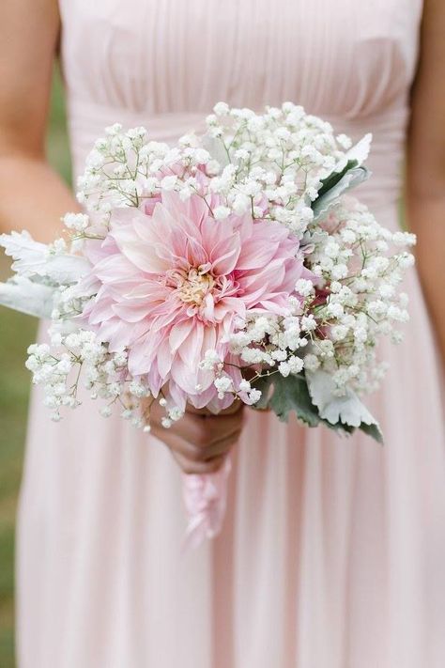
what depth is the silvery gray leaf at pixel (336, 403) at
Give it in feet. Tell me briefly. Answer: 4.0 feet.
Determine the distance from the pink ribbon wrap at pixel (205, 504) to the pink dahlia at pixel (185, 288). Give it in feet. Tell me briefly. Answer: Approximately 1.0 feet.
Is the camera more than 2.6 feet away from the pink ribbon wrap at pixel (205, 504)? Yes or no? Answer: yes
how far between the green leaf at pixel (287, 397) and the baby's breath cluster at pixel (235, 190)
Give it in feet. Tell me briefly. Answer: Roughly 0.6 feet.
How far off is the green leaf at pixel (287, 397) from whoever took this picture (feet)? Tell me briefly. Answer: Roughly 4.0 feet.
Estimate the true distance between the surface at (372, 312) and the silvery gray leaf at pixel (336, 403). Give it in feet. Answer in a sentence. Answer: It's about 0.3 feet.
